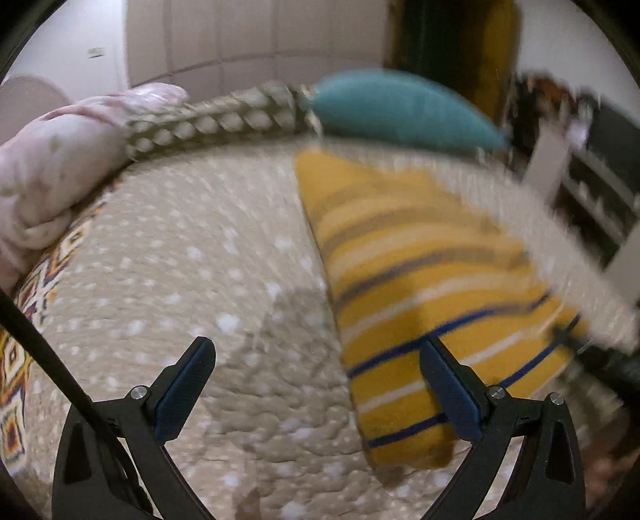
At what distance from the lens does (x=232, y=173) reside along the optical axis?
351 mm

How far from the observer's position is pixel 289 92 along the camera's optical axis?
36.8 cm

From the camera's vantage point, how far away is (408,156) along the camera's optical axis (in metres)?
0.384

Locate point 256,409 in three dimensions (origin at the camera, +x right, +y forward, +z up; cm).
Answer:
(-4.0, 13.8, -9.2)

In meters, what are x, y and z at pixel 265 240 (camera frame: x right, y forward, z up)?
(-0.054, 0.246, 0.028)

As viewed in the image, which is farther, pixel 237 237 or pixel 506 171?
pixel 506 171

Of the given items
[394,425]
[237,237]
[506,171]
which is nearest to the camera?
[394,425]

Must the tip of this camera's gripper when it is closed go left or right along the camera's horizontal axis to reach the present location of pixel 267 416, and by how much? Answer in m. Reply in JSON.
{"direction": "left", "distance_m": 0.032}

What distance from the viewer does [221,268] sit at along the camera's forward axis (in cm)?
21.8

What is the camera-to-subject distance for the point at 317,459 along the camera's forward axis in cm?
11.6

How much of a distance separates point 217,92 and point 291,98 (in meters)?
1.744

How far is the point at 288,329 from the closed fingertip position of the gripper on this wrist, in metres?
0.054

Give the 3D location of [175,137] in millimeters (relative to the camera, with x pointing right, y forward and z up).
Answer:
(-290, 386, 264)

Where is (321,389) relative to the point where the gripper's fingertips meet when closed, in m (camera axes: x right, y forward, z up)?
(0.003, 0.018, -0.045)

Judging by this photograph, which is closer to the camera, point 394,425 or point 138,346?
point 394,425

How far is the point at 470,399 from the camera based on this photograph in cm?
6.6

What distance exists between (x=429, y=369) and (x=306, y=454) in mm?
89

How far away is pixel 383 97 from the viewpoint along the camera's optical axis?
1.172 feet

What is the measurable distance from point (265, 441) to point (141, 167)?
56.3 centimetres

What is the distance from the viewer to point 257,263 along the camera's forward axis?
0.223 metres

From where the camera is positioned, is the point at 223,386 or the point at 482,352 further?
the point at 223,386

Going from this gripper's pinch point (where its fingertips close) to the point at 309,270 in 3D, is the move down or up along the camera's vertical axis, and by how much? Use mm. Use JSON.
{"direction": "up", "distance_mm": 33}

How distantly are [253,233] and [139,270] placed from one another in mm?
134

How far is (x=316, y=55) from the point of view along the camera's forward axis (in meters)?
1.382

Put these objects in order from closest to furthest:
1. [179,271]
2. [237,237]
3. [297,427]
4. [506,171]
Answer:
[297,427] → [179,271] → [237,237] → [506,171]

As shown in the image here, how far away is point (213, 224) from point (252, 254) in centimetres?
7.6

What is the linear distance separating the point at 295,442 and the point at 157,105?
0.888 m
